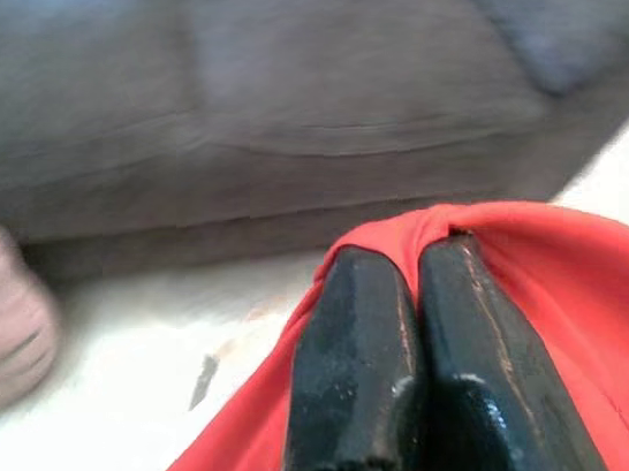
Operator: Depth to point <224, 296>, please. Round it.
Robot: 0.82 metres.
Operator: What distance is point <368, 108> from the camera at? Round it.
Robot: 0.57 metres.
Operator: distance from camera to point <553, 29>? Round it.
Robot: 0.60 metres.
Operator: How far would I have to move to get from point <110, 334> to point <224, 296> in a straight line? Round it.
Robot: 0.19 metres.
Operator: How far off is point <219, 150> from whoever took this picture? Round it.
Robot: 0.55 metres.
